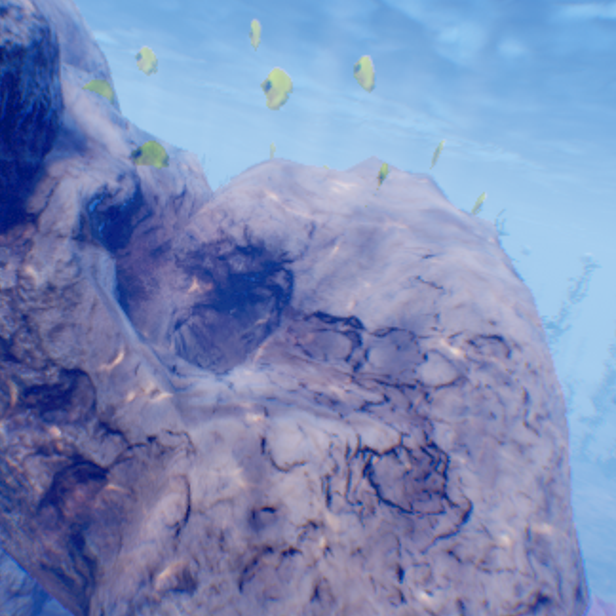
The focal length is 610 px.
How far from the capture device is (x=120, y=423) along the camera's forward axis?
5.41 metres

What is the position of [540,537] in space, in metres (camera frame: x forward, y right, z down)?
(5.92, 1.94, 1.99)

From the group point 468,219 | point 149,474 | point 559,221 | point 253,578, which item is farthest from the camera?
point 559,221

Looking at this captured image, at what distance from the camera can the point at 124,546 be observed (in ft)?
16.8

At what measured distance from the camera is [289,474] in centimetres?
520

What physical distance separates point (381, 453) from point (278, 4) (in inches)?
730

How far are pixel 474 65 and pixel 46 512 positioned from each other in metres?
21.6

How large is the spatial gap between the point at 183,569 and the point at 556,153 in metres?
33.3

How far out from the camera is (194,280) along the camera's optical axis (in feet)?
24.1

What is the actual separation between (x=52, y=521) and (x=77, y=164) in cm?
345

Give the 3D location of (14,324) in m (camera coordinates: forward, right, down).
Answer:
(5.19, -2.70, 0.15)

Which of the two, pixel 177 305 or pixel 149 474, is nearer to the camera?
pixel 149 474

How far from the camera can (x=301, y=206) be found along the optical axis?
752cm

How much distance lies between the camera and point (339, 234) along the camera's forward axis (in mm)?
7327

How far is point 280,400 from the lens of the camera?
5.75 m

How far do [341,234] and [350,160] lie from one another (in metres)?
50.2

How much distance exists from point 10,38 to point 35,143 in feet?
4.11

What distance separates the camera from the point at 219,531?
502 centimetres

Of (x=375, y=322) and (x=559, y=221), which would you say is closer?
(x=375, y=322)

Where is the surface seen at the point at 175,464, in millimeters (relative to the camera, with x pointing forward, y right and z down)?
(5249, -1181, 1365)

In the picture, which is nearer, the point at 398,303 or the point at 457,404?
the point at 457,404

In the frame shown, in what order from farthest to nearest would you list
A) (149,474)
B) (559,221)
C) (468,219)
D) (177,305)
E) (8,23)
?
(559,221)
(468,219)
(177,305)
(149,474)
(8,23)

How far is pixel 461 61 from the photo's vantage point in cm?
2232
